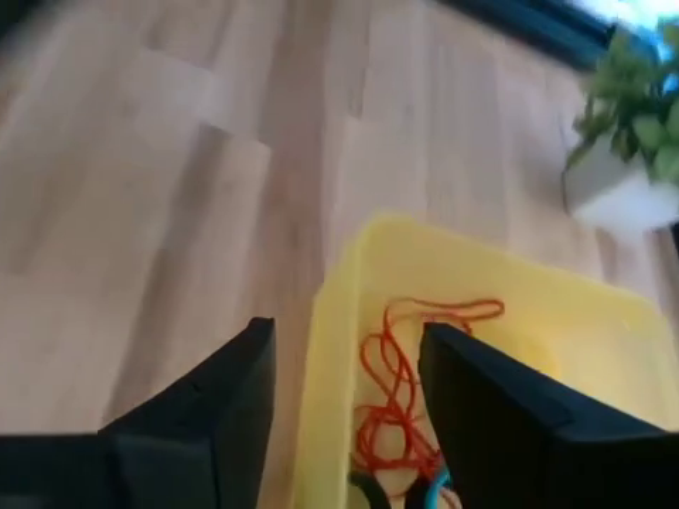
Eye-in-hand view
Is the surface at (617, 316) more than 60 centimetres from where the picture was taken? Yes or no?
no
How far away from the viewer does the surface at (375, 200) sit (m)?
0.291 metres
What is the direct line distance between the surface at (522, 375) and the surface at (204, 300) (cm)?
17.1 centimetres
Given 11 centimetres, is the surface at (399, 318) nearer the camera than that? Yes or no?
no
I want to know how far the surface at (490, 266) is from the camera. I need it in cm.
23.3 centimetres
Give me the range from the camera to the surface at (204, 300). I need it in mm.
219 millimetres
